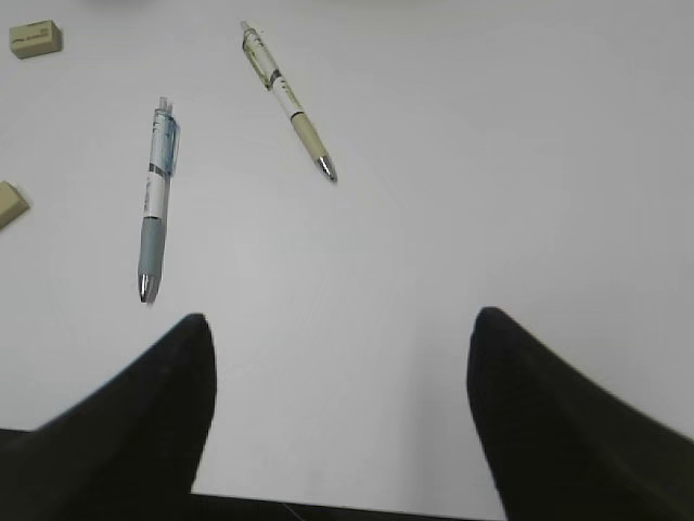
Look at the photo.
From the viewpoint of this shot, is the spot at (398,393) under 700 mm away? Yes
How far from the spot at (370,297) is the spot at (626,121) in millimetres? My estimate is 214 mm.
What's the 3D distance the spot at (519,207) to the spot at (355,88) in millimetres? Estimated: 142 mm.
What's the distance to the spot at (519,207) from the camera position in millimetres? Estimated at 346 mm.
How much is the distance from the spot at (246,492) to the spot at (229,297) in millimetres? They're about 111 mm apart.
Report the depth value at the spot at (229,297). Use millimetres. About 332 mm from the camera.
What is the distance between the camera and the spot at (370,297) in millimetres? Approximately 329 mm.
